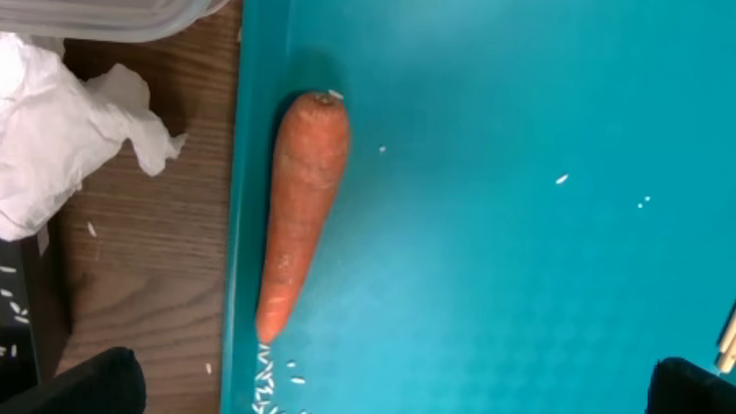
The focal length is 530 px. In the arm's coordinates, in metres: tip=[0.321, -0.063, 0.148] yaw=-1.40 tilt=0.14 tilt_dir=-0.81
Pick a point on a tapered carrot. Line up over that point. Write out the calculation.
Tapered carrot: pixel (314, 139)
Spot straight below the gripper: (355, 138)
Gap right in the image ~ -0.017 m
Gap up in the image ~ 0.008 m
Image right, in the arm's axes = (cos(yaw), sin(yaw)) = (cos(-1.40), sin(-1.40)) = (0.170, -0.985)
Image up, in the arm's axes = (-sin(yaw), cos(yaw)) = (0.985, 0.170)
Move = gap right * image right + gap up * image up = -0.017 * (0.170, -0.985) + 0.008 * (0.985, 0.170) = (0.005, 0.018) m
Goal = tip + move = (0.321, -0.063) + (0.005, 0.018) = (0.326, -0.045) m
Distance to move = sqrt(0.005**2 + 0.018**2) = 0.019 m
Already lined up (within 0.02 m)? 0.019 < 0.02, so yes
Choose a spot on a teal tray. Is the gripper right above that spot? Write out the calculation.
Teal tray: pixel (583, 48)
Spot straight below the gripper: (355, 138)
Gap right in the image ~ 0.099 m
Gap up in the image ~ 0.039 m
Image right, in the arm's axes = (cos(yaw), sin(yaw)) = (cos(-1.40), sin(-1.40)) = (0.170, -0.985)
Image up, in the arm's axes = (-sin(yaw), cos(yaw)) = (0.985, 0.170)
Move = gap right * image right + gap up * image up = 0.099 * (0.170, -0.985) + 0.039 * (0.985, 0.170) = (0.055, -0.091) m
Goal = tip + move = (0.321, -0.063) + (0.055, -0.091) = (0.376, -0.154) m
Distance to move = sqrt(0.055**2 + (-0.091)**2) = 0.106 m
Lined up (within 0.02 m)? 0.106 >= 0.02, so no
